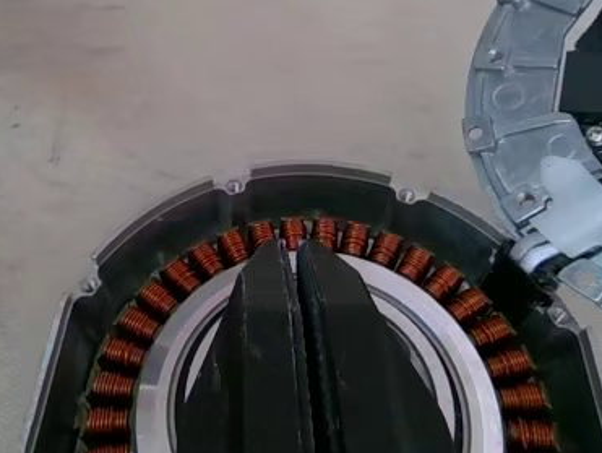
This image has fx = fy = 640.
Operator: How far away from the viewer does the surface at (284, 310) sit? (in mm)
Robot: 80
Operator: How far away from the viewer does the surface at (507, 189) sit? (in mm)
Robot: 124
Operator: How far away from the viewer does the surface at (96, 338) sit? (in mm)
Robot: 119
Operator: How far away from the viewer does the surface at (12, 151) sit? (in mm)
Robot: 160
